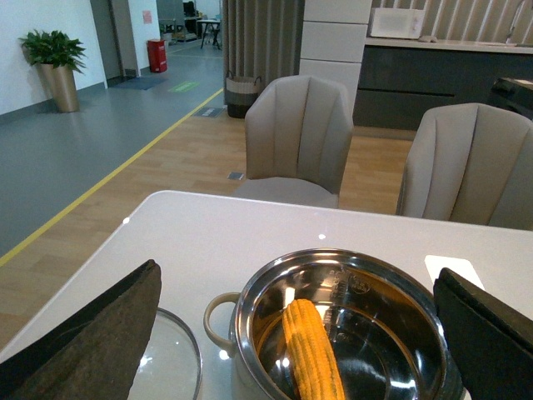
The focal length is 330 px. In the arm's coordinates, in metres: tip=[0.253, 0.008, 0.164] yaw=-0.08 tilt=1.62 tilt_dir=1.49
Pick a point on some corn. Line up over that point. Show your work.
Corn: at (311, 357)
Spot straight below the gripper: below the picture
Offset right in the picture ~ 0.047 m
Offset up in the picture ~ 0.150 m
Picture right, in the arm's axes = (cos(yaw), sin(yaw)) = (cos(-0.08), sin(-0.08)) = (0.997, -0.080)
Picture up, in the arm's axes = (-sin(yaw), cos(yaw)) = (0.080, 0.997)
Move = offset right * picture right + offset up * picture up = 0.047 * (0.997, -0.080) + 0.150 * (0.080, 0.997) = (0.059, 0.146) m
Target = tip + move = (0.253, 0.008) + (0.059, 0.146) = (0.312, 0.154) m
Length of the move = sqrt(0.059**2 + 0.146**2) = 0.157 m
Lined up before moving (within 0.02 m)? 0.157 >= 0.02, so no
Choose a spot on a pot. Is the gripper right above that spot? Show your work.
Pot: at (381, 324)
Spot straight below the gripper: below the picture
Offset right in the picture ~ 0.150 m
Offset up in the picture ~ 0.227 m
Picture right, in the arm's axes = (cos(yaw), sin(yaw)) = (cos(-0.08), sin(-0.08)) = (0.997, -0.080)
Picture up, in the arm's axes = (-sin(yaw), cos(yaw)) = (0.080, 0.997)
Move = offset right * picture right + offset up * picture up = 0.150 * (0.997, -0.080) + 0.227 * (0.080, 0.997) = (0.168, 0.214) m
Target = tip + move = (0.253, 0.008) + (0.168, 0.214) = (0.421, 0.222) m
Length of the move = sqrt(0.168**2 + 0.214**2) = 0.272 m
Lined up (within 0.02 m)? 0.272 >= 0.02, so no
